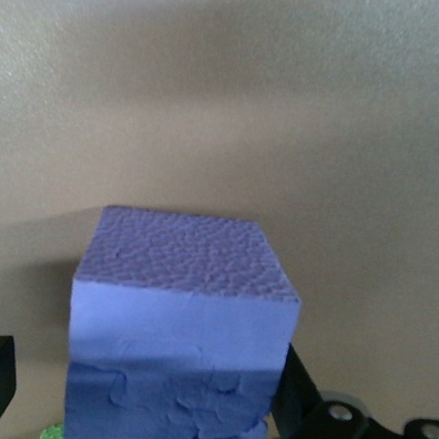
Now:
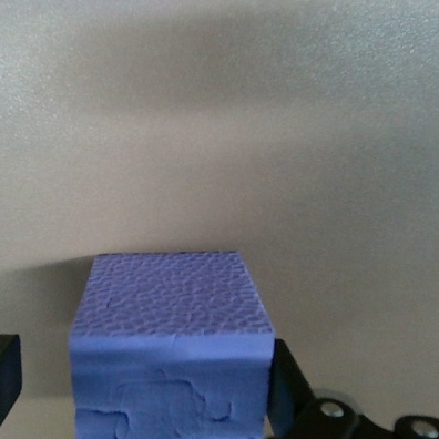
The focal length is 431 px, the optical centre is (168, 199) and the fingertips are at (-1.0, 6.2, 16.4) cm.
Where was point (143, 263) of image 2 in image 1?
[155, 220]
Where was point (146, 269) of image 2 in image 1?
[159, 226]
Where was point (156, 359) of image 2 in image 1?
[167, 316]
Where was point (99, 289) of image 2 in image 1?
[107, 239]
